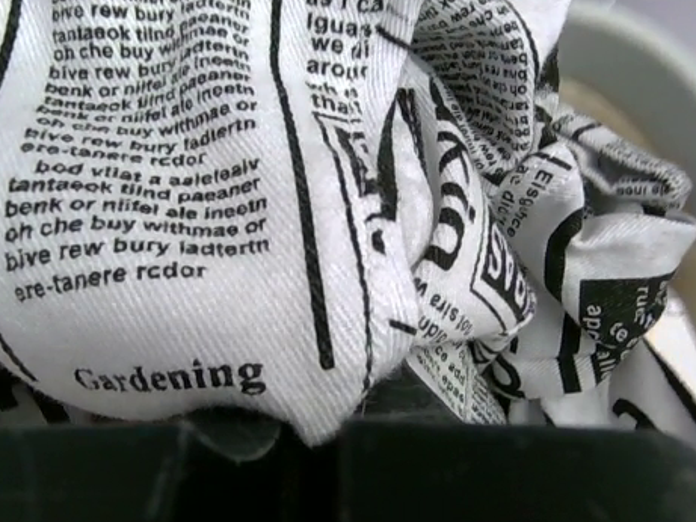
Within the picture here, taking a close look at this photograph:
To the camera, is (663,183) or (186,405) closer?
(186,405)

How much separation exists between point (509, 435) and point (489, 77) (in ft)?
0.369

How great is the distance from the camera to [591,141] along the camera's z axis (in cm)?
15.1

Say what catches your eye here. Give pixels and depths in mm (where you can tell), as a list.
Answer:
- basket (680, 119): 165 mm
- trousers (166, 150)

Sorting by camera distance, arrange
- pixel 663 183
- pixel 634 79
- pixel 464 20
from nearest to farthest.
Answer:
pixel 464 20 → pixel 663 183 → pixel 634 79

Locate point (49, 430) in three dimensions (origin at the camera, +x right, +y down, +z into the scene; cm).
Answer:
(-1.8, 1.0, 3.6)

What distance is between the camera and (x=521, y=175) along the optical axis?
0.144 m

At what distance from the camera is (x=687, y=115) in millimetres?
163

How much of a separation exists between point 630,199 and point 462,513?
0.138 meters

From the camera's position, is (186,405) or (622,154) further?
(622,154)

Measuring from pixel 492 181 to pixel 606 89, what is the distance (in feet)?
0.193

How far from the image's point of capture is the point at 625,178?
0.487 ft

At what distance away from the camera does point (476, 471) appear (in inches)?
1.29

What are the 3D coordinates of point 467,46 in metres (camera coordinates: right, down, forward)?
(0.026, -0.046, 0.127)

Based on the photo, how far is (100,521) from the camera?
0.033 m

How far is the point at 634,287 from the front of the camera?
0.150m

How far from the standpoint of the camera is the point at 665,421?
16.8 cm

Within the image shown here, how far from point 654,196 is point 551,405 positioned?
0.066 metres
